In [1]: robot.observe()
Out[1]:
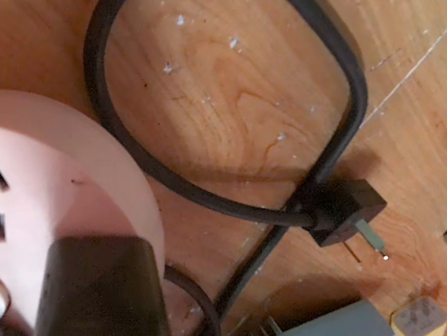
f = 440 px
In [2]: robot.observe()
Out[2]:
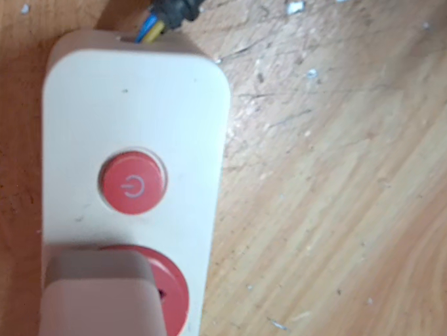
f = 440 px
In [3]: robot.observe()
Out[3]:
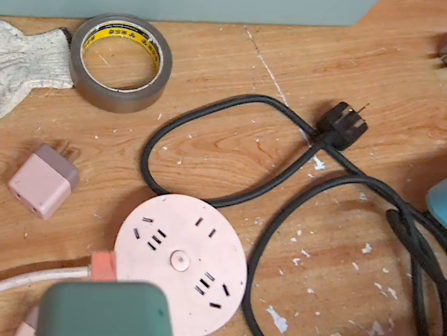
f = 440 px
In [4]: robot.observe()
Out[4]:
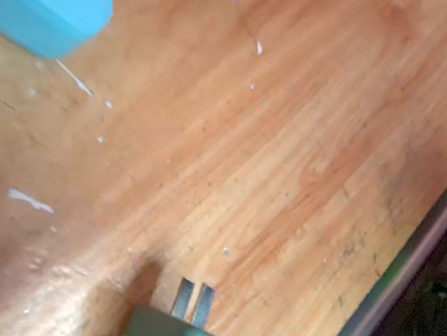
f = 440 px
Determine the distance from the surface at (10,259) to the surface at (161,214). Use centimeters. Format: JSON {"answer_cm": 7.0}
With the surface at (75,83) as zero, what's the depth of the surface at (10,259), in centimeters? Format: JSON {"answer_cm": -2.3}
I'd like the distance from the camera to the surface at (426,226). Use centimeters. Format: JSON {"answer_cm": 33.9}
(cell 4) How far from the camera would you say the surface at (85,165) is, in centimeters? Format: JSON {"answer_cm": 17.6}
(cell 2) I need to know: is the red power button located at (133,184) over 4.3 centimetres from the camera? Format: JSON {"answer": true}
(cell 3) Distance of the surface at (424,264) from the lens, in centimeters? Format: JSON {"answer_cm": 41.6}
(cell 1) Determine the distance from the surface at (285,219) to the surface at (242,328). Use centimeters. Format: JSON {"answer_cm": 12.8}
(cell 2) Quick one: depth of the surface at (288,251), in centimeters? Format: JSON {"answer_cm": 16.9}
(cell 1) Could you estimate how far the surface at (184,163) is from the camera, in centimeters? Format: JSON {"answer_cm": 20.2}
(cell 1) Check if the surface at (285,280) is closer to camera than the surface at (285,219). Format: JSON {"answer": false}
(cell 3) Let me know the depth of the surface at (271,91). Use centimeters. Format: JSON {"answer_cm": 45.9}
